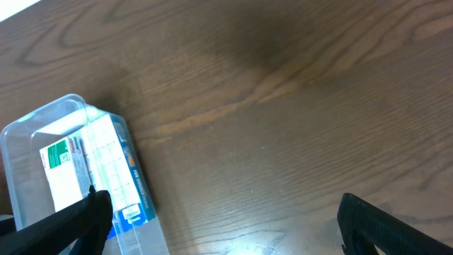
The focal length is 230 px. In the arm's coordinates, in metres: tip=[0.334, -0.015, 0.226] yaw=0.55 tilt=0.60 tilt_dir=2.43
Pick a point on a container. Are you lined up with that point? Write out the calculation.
Container: pixel (61, 117)
Where the gripper would land, going straight down: (259, 174)
Gap right in the image: about -0.253 m
Gap up in the image: about 0.075 m
Image right, in the arm's axes = (cos(yaw), sin(yaw)) = (cos(0.55), sin(0.55)) = (0.853, 0.523)
Image up, in the arm's axes = (-sin(yaw), cos(yaw)) = (-0.523, 0.853)
Move = gap right * image right + gap up * image up = -0.253 * (0.853, 0.523) + 0.075 * (-0.523, 0.853) = (-0.255, -0.068) m
Goal = tip + move = (0.334, -0.015) + (-0.255, -0.068) = (0.079, -0.083) m
Distance to move = sqrt((-0.255)^2 + (-0.068)^2) = 0.264 m
Lined up (within 0.02 m)? 0.264 >= 0.02, so no
